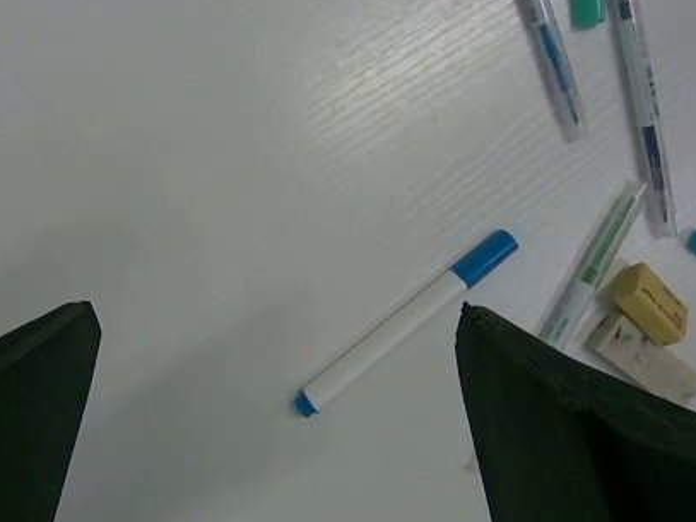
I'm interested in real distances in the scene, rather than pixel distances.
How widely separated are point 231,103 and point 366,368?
0.131 meters

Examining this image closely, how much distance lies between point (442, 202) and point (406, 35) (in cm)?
7.5

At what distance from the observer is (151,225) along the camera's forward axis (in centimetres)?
28.5

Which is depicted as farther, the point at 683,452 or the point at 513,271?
the point at 513,271

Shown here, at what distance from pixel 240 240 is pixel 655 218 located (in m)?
0.192

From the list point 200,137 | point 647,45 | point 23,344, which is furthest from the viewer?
point 647,45

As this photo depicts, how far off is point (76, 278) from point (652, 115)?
267mm

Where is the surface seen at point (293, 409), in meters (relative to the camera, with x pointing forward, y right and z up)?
(0.305, -0.025, -0.067)

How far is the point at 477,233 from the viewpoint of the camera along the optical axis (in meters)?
0.308

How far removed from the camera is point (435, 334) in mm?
311

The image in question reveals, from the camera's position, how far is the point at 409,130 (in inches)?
11.71

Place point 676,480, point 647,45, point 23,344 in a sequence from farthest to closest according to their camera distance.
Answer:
point 647,45 → point 23,344 → point 676,480

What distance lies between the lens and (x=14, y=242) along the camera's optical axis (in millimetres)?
277

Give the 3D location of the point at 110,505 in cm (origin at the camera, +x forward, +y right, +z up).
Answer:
(29.8, -10.7, -11.0)

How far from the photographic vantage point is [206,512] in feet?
1.000

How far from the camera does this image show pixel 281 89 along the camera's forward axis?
287mm

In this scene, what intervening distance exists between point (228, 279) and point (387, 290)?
0.071m

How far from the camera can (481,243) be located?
1.009ft

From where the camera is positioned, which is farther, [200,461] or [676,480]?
[200,461]

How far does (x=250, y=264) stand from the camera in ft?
0.965

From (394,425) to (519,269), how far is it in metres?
0.092

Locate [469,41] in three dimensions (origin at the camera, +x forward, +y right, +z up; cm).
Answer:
(29.7, 5.3, 9.7)

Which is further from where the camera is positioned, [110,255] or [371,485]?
[371,485]
